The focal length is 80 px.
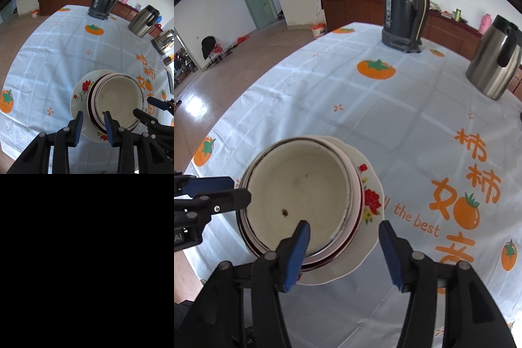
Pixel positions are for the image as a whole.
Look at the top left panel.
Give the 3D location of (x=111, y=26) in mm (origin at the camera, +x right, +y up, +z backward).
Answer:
(128, 342, -352)

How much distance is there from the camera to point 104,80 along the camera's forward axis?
0.14 metres

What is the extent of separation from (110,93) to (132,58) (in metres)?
0.24

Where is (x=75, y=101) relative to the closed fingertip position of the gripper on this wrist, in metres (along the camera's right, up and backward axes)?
(-0.033, 0.013, -0.044)

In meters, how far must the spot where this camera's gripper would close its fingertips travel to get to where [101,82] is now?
0.05

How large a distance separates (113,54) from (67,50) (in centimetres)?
16.9

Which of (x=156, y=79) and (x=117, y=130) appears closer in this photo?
(x=117, y=130)

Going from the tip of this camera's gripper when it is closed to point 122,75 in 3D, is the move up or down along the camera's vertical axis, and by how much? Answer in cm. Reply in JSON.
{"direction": "up", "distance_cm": 6.6}

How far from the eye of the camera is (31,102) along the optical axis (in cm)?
18.8

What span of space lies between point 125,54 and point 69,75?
0.24 m

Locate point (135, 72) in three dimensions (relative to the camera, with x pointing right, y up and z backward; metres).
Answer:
(0.185, 0.061, -0.278)

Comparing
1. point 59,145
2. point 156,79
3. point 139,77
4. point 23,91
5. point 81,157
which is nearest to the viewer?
point 59,145

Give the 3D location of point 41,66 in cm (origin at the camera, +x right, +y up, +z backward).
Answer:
(-14.4, 6.7, -22.2)

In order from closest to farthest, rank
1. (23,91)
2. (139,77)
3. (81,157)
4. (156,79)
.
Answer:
1. (81,157)
2. (23,91)
3. (139,77)
4. (156,79)

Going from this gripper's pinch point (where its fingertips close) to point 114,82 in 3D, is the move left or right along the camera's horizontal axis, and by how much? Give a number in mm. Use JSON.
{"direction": "right", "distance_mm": 46}

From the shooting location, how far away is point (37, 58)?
227mm

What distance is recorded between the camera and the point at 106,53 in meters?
0.28

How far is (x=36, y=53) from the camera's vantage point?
23.2cm

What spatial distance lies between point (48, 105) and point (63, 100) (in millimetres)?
42

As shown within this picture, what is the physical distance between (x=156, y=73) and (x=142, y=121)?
369mm

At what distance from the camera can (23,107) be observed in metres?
0.18

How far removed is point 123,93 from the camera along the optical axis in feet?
0.54

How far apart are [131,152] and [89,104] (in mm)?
95

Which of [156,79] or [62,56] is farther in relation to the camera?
[156,79]

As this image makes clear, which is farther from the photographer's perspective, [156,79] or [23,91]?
[156,79]

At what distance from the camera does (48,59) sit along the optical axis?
0.23 m

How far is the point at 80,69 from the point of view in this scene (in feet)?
0.78
